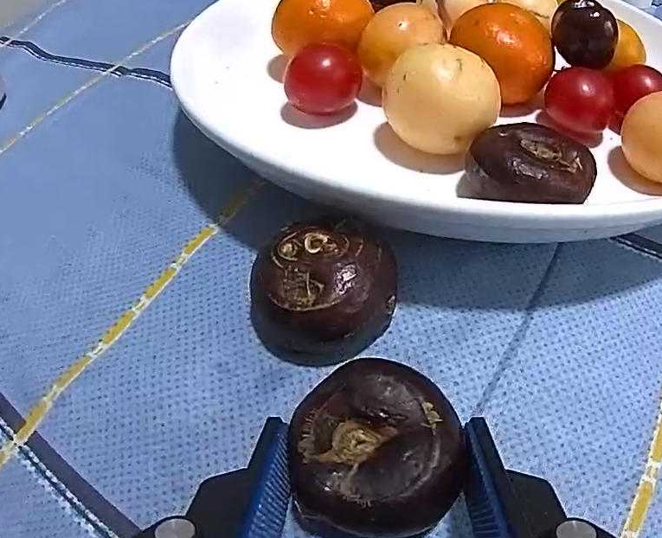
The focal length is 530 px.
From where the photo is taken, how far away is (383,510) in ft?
0.323

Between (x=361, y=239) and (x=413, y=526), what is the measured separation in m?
0.076

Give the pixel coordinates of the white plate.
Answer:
[220, 90]

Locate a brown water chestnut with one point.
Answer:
(375,462)

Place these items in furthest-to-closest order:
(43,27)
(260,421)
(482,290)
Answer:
(43,27)
(482,290)
(260,421)

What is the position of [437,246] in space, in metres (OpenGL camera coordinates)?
(0.035, 0.007, -0.172)

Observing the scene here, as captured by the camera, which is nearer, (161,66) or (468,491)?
(468,491)

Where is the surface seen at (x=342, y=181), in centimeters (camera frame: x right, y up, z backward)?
(0.3, 2.3, -13.6)

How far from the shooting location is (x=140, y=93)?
0.260 meters

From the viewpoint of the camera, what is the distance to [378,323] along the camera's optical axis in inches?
5.57

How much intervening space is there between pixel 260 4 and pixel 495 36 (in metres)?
0.136

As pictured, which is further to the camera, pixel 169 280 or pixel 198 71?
pixel 198 71

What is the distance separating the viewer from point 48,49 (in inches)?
12.97

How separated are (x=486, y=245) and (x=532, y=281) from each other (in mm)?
21

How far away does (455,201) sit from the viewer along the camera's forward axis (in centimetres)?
12.8

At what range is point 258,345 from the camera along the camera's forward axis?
0.151 meters

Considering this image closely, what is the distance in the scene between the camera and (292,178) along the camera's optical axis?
0.481 feet

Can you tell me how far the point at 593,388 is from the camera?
0.437ft

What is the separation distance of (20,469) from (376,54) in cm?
19.3
